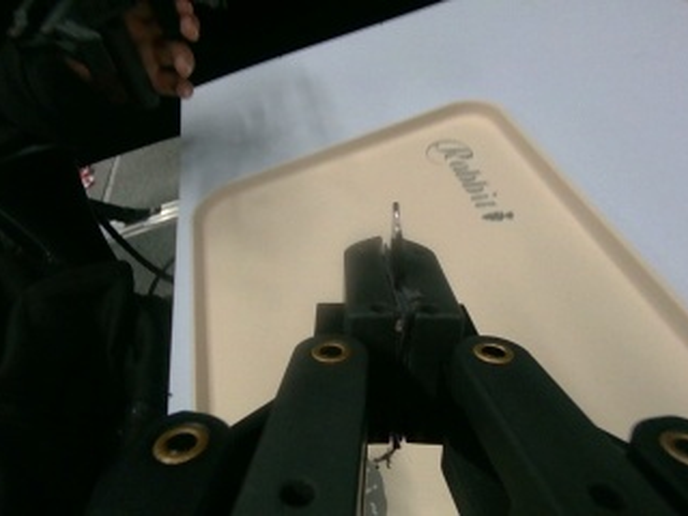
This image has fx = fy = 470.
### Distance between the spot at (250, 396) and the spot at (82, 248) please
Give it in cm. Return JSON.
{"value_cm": 38.7}

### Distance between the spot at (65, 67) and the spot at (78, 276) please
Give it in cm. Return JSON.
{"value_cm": 17.3}

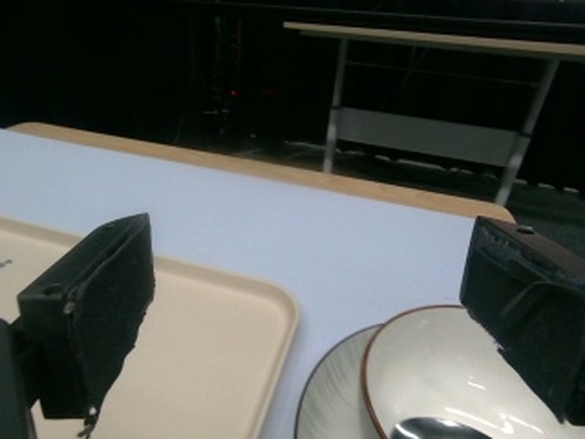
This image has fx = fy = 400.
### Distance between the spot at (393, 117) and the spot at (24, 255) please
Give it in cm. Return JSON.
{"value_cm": 155.9}

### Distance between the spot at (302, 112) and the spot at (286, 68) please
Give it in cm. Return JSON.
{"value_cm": 23.6}

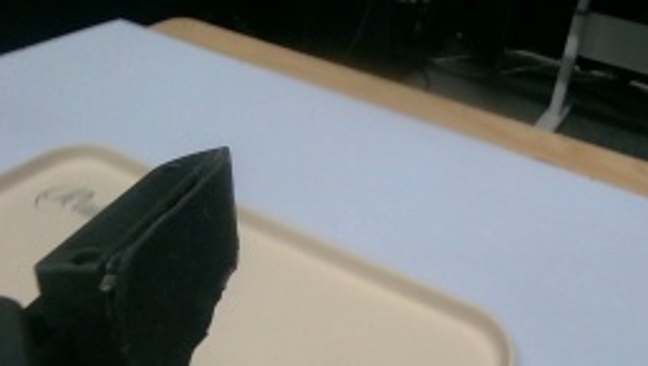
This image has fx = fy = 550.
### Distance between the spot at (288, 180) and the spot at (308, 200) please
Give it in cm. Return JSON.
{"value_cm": 3.0}

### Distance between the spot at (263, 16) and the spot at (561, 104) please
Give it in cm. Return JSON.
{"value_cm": 98.8}

